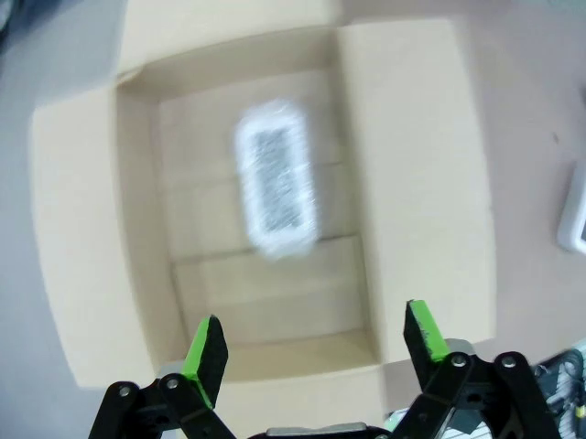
The distance between the lens and the spot at pixel x=502, y=168 is thirty-nine centimetres.
Between the spot at pixel x=178, y=301 and the spot at pixel x=183, y=217, the distance is twelve centimetres.
Checking the spot at pixel x=446, y=286 against the spot at pixel x=264, y=146, the farther from the camera turns out to be the spot at pixel x=264, y=146.
Relative to the camera, the spot at pixel x=183, y=217 sits at a depth of forty-two centimetres.
